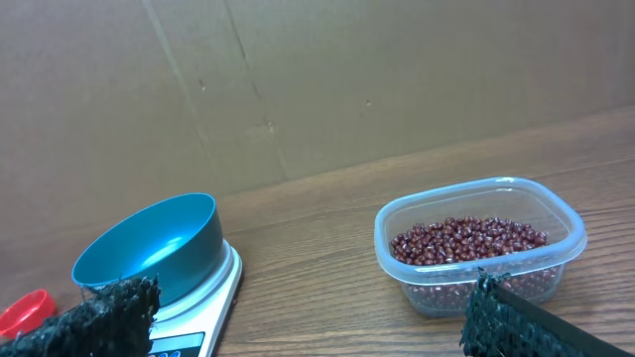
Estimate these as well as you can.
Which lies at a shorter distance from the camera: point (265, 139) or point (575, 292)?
point (575, 292)
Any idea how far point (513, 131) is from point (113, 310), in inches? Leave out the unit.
25.2
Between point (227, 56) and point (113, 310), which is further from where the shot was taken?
point (227, 56)
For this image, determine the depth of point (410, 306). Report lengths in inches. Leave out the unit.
12.0
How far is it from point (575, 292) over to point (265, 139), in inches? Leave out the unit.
20.1
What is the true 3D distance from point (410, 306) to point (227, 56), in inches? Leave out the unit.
19.6
